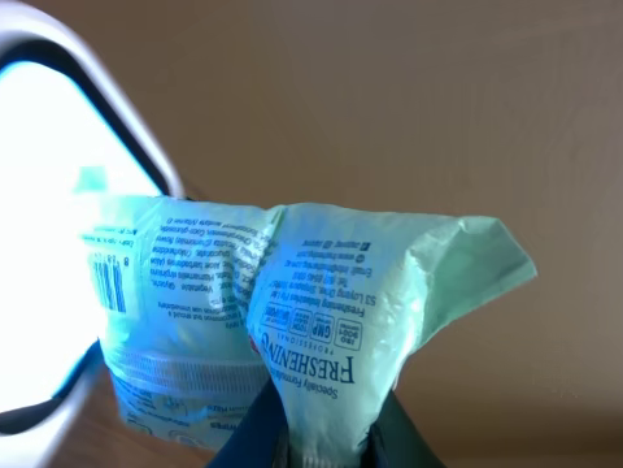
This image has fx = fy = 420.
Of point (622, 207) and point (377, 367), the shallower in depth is point (377, 367).
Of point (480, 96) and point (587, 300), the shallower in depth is point (480, 96).
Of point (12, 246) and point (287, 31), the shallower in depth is point (12, 246).
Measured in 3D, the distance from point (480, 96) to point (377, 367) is 0.164 m.
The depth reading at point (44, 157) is 0.114 m.
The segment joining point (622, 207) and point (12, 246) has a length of 0.293 m.
